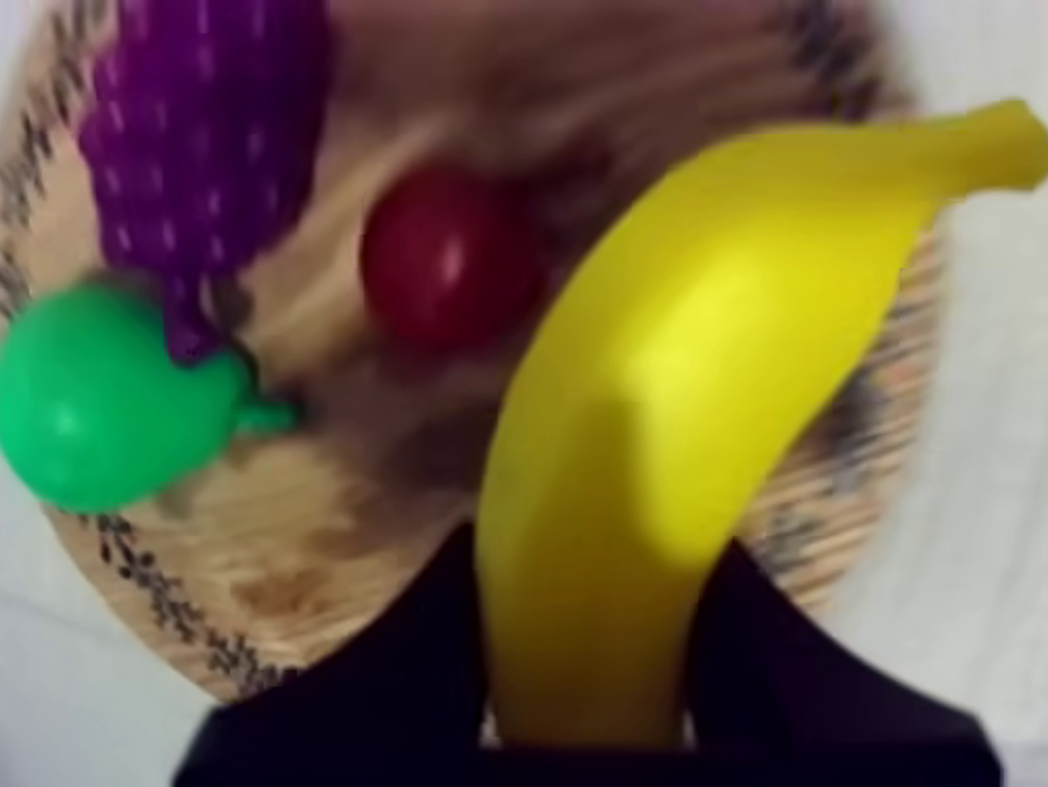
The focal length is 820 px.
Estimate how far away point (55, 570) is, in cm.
25.1
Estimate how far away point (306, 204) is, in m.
0.21
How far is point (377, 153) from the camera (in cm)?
21.2
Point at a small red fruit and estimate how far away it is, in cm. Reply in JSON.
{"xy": [448, 248], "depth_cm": 18.2}
